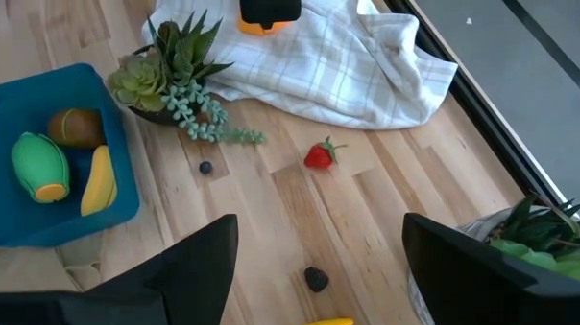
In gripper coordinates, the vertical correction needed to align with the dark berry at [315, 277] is 6.5 inches down.
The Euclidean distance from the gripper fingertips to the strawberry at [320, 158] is 10.4 inches.
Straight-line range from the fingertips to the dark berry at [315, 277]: 9.5 inches.
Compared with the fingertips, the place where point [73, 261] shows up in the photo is lower.
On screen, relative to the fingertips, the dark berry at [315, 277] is lower.
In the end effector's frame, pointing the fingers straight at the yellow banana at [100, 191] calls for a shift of 8.9 inches to the left and 3.2 inches down.
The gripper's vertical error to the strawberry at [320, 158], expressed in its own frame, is 2.2 inches down.
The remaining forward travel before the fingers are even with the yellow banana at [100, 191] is 8.5 inches.
